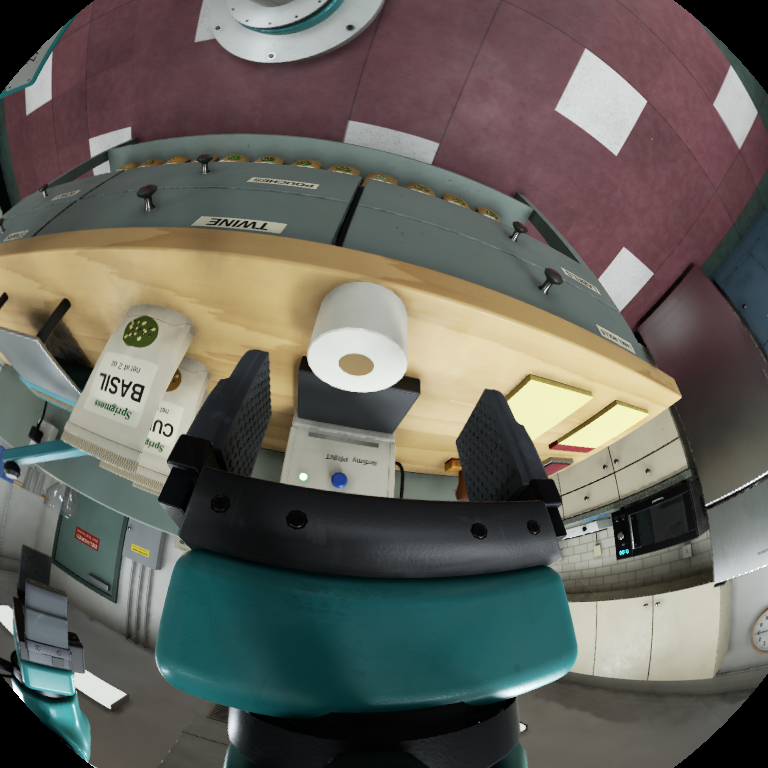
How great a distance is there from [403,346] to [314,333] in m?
0.060

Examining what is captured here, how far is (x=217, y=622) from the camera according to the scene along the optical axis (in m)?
0.033

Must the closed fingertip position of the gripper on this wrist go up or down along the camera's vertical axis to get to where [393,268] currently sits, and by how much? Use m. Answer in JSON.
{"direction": "up", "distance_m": 0.098}

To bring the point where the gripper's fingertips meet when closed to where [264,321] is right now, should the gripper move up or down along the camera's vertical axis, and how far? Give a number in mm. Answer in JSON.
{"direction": "up", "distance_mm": 63}

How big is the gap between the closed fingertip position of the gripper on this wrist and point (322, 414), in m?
0.206

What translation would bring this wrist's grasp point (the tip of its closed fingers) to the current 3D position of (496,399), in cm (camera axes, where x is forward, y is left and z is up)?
(-1.0, -5.4, 0.2)

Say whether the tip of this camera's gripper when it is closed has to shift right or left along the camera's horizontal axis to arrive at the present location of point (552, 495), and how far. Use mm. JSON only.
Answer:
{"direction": "right", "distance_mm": 61}

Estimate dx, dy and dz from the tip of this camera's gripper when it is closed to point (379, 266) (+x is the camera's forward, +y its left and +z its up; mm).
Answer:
(79, -1, 98)

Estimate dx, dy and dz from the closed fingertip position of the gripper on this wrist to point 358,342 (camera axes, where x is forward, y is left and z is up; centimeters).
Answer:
(4.9, 1.1, 3.4)

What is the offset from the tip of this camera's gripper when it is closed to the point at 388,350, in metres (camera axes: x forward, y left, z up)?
(0.054, -0.008, 0.030)

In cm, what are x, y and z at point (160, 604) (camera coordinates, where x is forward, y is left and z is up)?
(144.5, 193.6, -191.1)

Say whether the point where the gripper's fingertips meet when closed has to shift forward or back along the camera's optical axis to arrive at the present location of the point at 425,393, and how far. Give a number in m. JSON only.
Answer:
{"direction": "forward", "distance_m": 0.183}

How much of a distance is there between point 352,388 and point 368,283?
0.080 metres

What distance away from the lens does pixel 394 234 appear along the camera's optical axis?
28.1 centimetres

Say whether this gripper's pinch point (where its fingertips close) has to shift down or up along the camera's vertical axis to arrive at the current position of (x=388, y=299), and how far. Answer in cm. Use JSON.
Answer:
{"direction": "up", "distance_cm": 6.7}

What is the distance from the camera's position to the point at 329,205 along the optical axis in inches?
11.42

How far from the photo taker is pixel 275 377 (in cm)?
30.4

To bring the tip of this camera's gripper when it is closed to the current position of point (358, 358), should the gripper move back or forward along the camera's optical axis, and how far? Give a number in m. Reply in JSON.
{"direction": "forward", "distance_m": 0.061}

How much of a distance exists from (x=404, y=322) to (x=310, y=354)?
7.0cm

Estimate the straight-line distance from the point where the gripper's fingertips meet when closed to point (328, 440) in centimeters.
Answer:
21.9
